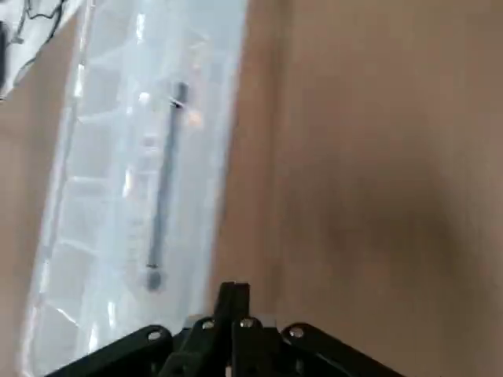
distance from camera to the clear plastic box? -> about 23.6 cm
